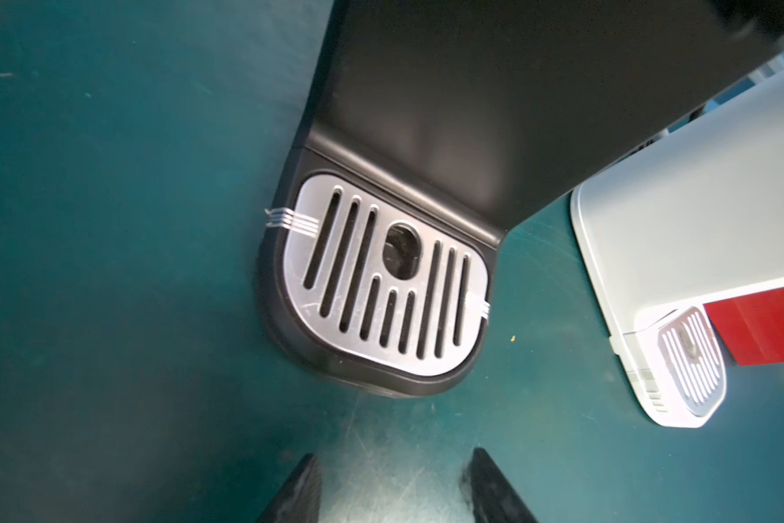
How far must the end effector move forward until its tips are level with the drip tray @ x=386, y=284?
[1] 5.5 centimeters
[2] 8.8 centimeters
1
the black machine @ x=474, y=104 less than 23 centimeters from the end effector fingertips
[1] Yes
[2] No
1
